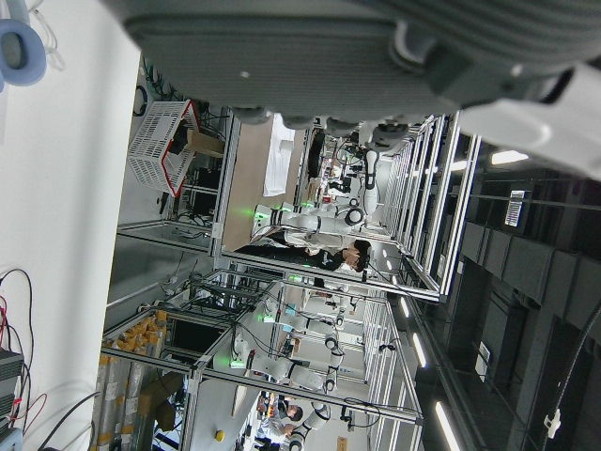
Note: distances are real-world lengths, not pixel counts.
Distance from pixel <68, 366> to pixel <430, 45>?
45.3 inches

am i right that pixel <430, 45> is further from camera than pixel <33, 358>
No.

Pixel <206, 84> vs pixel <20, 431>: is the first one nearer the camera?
Yes.

